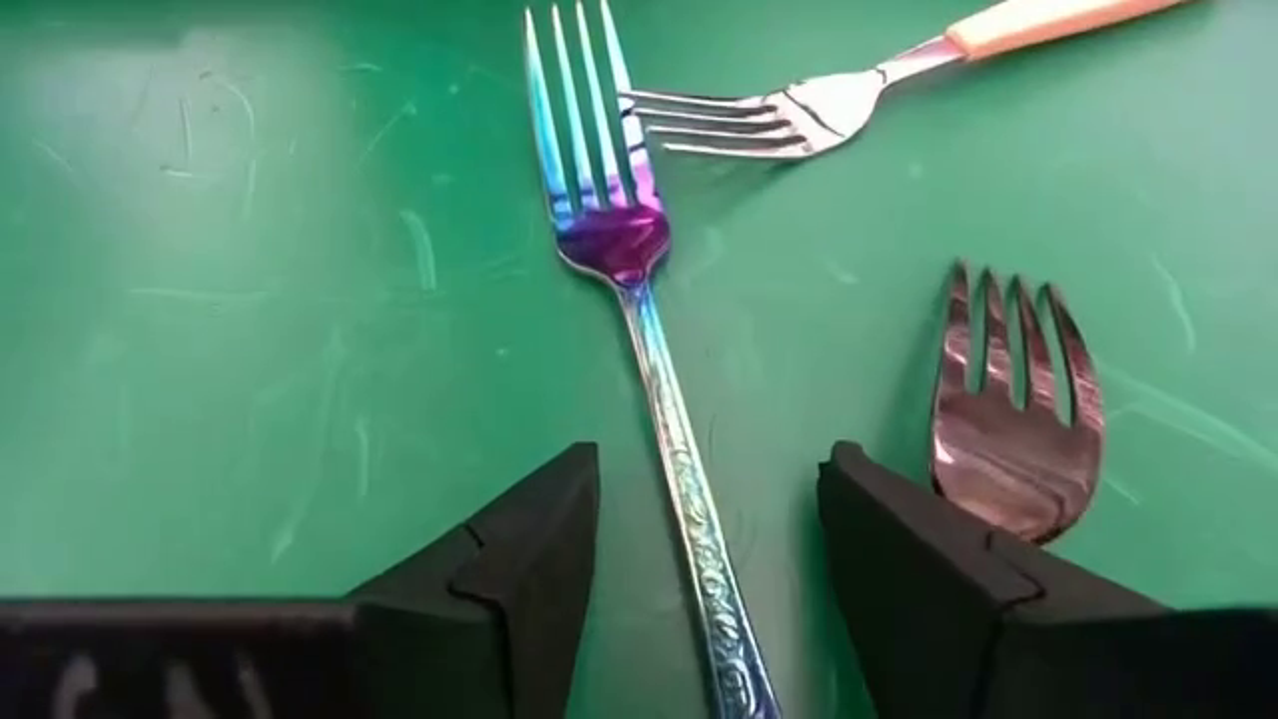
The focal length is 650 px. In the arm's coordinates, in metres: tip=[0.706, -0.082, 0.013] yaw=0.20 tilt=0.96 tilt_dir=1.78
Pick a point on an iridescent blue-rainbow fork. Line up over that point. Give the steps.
Iridescent blue-rainbow fork: at (638, 328)
Where the gripper would land: (710, 472)
Offset right in the picture ≈ -0.012 m
Offset up in the picture ≈ 0.024 m
Picture right, in the arm's axes = (cos(yaw), sin(yaw)) = (cos(0.20), sin(0.20)) = (0.980, 0.199)
Picture up, in the arm's axes = (-sin(yaw), cos(yaw)) = (-0.199, 0.980)
Move = offset right * picture right + offset up * picture up = -0.012 * (0.980, 0.199) + 0.024 * (-0.199, 0.980) = (-0.017, 0.021) m
Goal = tip + move = (0.706, -0.082) + (-0.017, 0.021) = (0.689, -0.061) m
Length of the move = sqrt((-0.017)^2 + 0.021^2) = 0.027 m
Lined up to begin with (within 0.02 m)? 0.027 >= 0.02, so no
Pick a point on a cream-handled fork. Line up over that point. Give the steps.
Cream-handled fork: at (877, 80)
Where the gripper would land: (710, 472)
Offset right in the picture ≈ 0.042 m
Offset up in the picture ≈ 0.090 m
Picture right, in the arm's axes = (cos(yaw), sin(yaw)) = (cos(0.20), sin(0.20)) = (0.980, 0.199)
Picture up, in the arm's axes = (-sin(yaw), cos(yaw)) = (-0.199, 0.980)
Move = offset right * picture right + offset up * picture up = 0.042 * (0.980, 0.199) + 0.090 * (-0.199, 0.980) = (0.023, 0.097) m
Goal = tip + move = (0.706, -0.082) + (0.023, 0.097) = (0.729, 0.015) m
Length of the move = sqrt(0.023^2 + 0.097^2) = 0.100 m
Lined up to begin with (within 0.02 m)? 0.100 >= 0.02, so no
